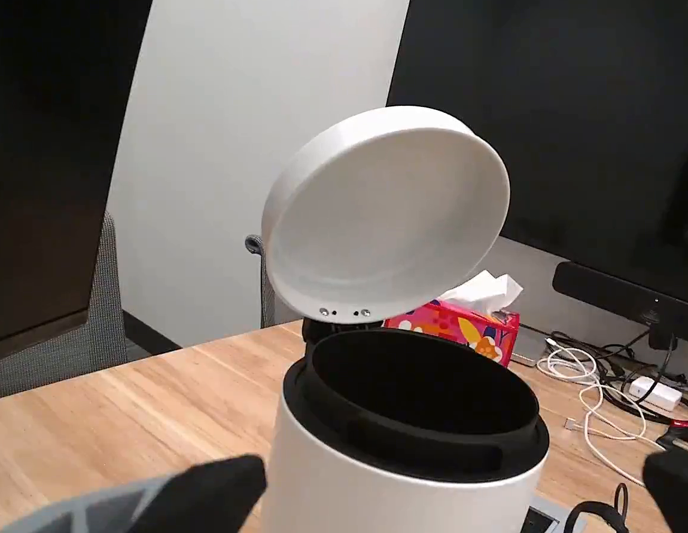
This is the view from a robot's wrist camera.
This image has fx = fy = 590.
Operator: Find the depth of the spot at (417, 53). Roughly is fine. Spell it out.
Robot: One hundred forty-six centimetres
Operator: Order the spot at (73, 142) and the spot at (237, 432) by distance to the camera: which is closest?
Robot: The spot at (73, 142)
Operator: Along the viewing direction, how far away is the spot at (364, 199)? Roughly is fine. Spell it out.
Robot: Forty-one centimetres
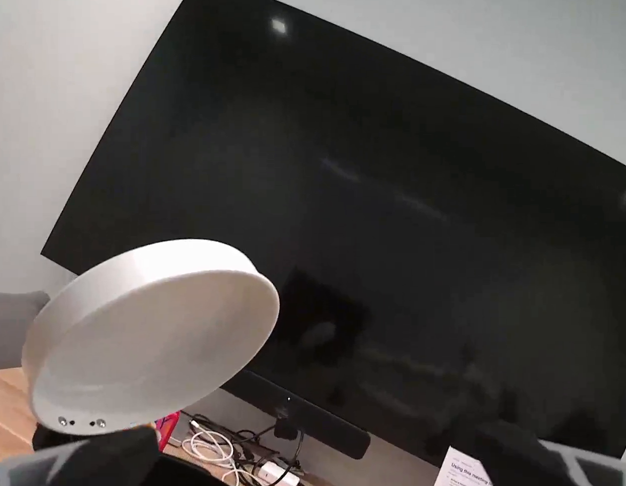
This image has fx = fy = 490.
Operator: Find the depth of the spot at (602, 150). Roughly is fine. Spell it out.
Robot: One hundred forty-one centimetres
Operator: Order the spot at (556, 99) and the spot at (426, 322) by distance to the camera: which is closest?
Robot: The spot at (426, 322)
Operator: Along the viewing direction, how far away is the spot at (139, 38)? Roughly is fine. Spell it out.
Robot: One hundred fifty-five centimetres
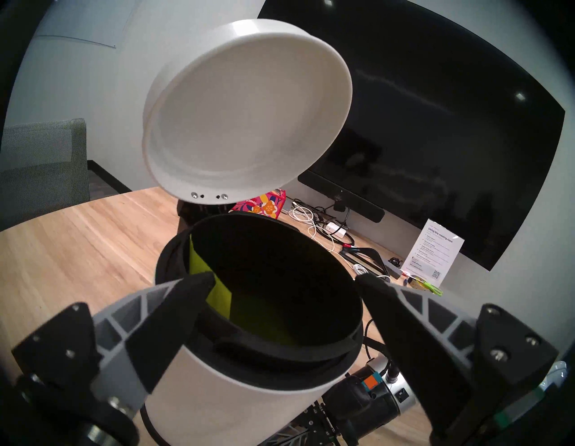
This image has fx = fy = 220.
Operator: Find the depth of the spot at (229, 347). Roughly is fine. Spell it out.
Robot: Ten centimetres
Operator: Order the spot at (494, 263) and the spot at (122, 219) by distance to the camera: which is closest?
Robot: The spot at (122, 219)
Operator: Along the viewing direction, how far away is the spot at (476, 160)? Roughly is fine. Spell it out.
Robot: Eighty-five centimetres
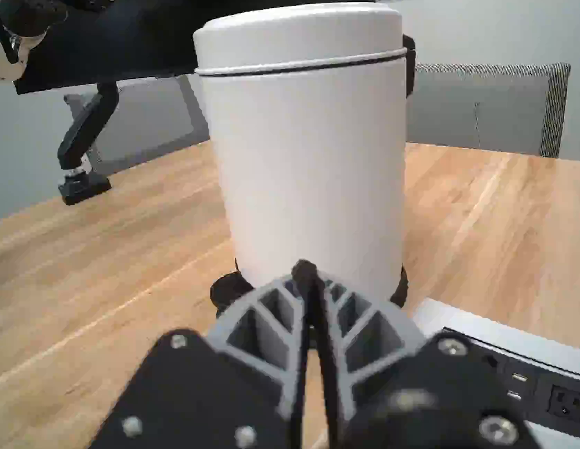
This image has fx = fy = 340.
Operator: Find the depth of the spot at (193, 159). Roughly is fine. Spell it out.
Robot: Eighty-four centimetres
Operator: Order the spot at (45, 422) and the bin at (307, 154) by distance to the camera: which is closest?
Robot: The bin at (307, 154)
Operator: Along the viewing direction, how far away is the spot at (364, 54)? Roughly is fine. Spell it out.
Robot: Nineteen centimetres
